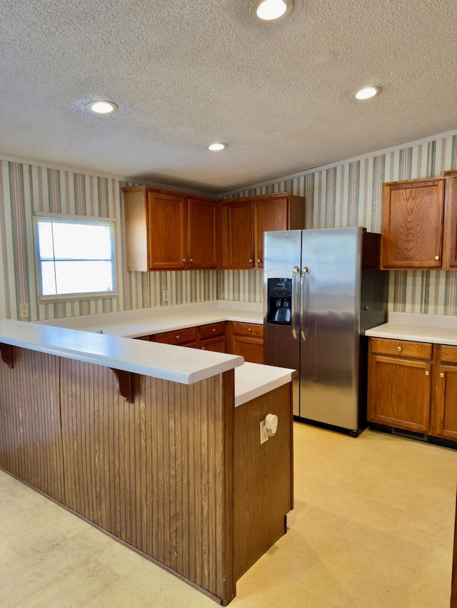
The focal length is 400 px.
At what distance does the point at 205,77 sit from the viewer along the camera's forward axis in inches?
82.9

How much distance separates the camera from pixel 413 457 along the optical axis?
2961mm

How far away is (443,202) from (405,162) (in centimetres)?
66

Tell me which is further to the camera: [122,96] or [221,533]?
[122,96]

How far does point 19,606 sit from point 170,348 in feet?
4.02

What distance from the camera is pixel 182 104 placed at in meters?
2.42

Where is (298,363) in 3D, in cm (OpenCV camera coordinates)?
(63, 54, 361)

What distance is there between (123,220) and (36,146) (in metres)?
1.16

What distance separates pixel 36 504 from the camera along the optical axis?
236 centimetres

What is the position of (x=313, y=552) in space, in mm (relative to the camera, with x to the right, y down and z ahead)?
(422, 1229, 1982)

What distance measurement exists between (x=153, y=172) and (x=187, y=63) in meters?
2.07

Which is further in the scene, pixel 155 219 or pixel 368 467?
pixel 155 219

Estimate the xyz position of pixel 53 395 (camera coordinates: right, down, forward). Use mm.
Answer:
(-1000, 528, 2297)

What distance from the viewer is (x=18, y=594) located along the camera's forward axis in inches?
67.7

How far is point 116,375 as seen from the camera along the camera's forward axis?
1.81 metres

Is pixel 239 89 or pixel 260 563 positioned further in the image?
pixel 239 89

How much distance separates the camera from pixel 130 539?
1.98 meters

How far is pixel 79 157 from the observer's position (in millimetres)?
3332

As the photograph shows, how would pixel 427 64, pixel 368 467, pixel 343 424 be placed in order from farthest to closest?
pixel 343 424, pixel 368 467, pixel 427 64

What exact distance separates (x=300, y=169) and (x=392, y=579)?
11.5 feet

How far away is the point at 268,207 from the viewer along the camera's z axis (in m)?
4.25

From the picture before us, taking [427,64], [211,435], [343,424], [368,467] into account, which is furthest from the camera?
[343,424]

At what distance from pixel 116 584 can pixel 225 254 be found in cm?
350
